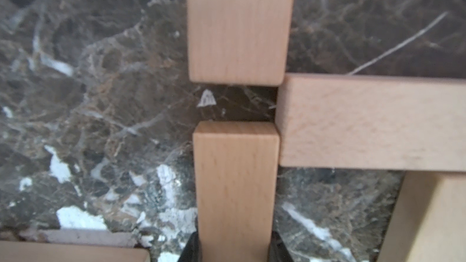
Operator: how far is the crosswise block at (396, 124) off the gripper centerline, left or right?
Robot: right by 5 centimetres
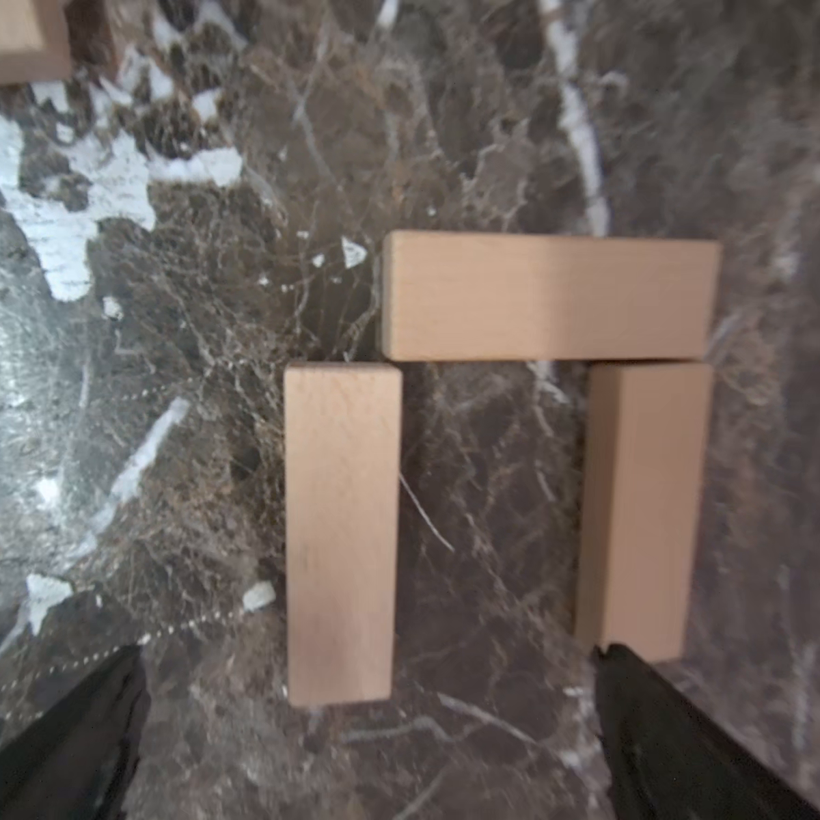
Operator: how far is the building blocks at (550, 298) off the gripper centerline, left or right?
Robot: right by 4 centimetres
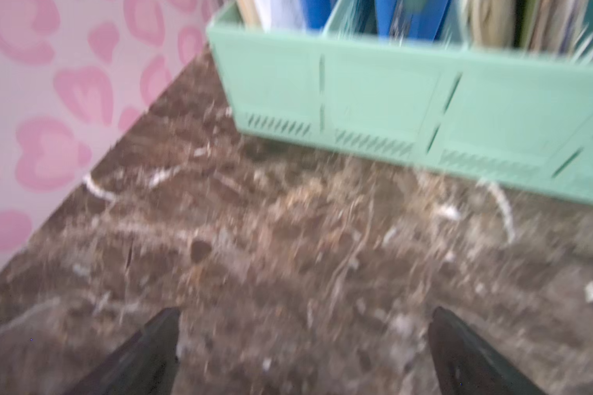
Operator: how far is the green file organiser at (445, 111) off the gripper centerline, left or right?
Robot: right by 9 centimetres
